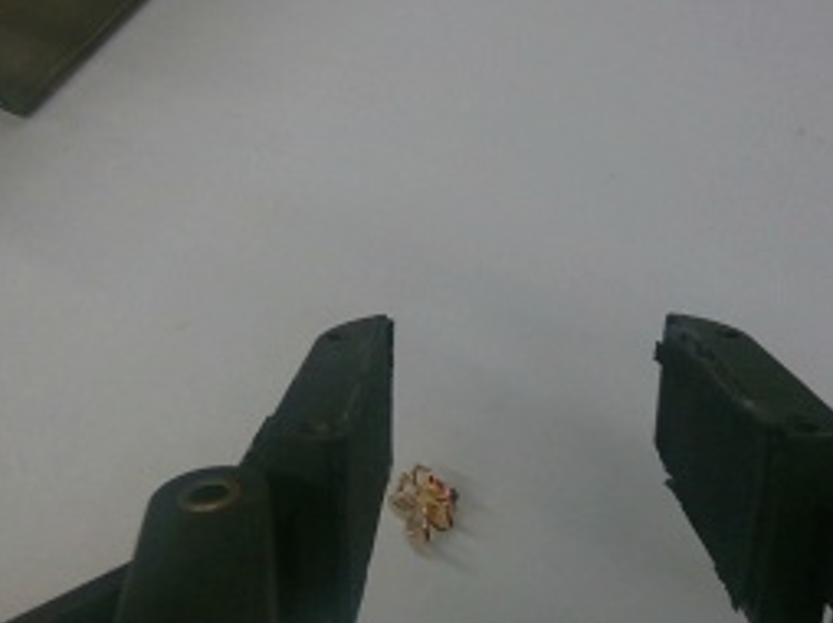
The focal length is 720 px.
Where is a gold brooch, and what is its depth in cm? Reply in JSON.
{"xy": [424, 500], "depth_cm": 16.7}
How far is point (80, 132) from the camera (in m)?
0.234
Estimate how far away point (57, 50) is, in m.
0.238
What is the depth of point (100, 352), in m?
0.195
